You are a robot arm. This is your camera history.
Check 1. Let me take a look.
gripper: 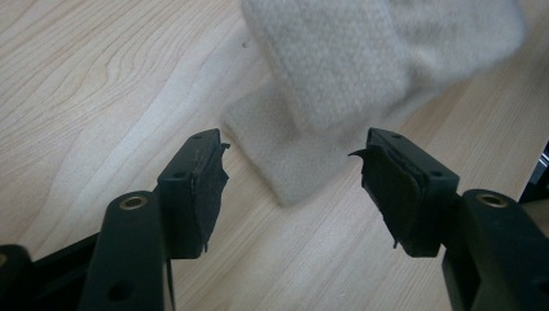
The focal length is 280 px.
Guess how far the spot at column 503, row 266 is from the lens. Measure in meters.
0.052 m, roughly.
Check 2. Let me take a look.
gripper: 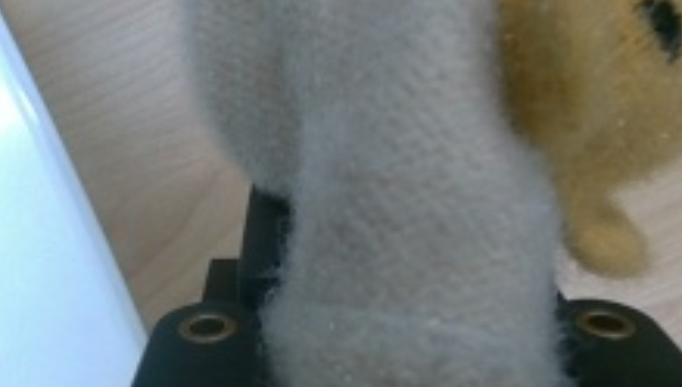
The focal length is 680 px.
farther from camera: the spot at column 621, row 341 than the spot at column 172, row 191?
No
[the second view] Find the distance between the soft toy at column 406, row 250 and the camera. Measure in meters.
The camera is 0.070 m from the soft toy at column 406, row 250.
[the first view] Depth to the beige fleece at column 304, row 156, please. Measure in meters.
Approximately 0.193 m.
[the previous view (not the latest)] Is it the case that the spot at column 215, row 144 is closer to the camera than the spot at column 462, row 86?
Yes
